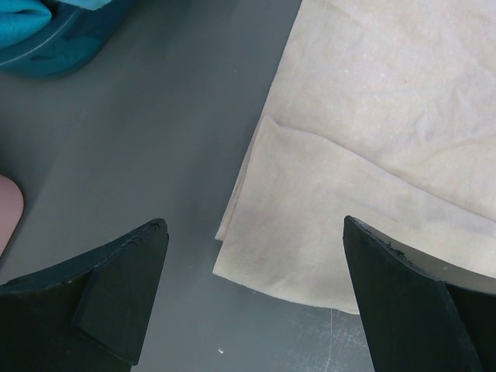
If a grasp were aimed at the exact centre of this view, on which side of the gripper would the wrinkled cloth at (23, 17) be, left or right? Format: JSON
Answer:
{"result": "left"}
Mirror this picture across its horizontal midline: is the wrinkled cloth at (23, 17) now right or left of centre? Format: JSON
Answer:
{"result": "left"}
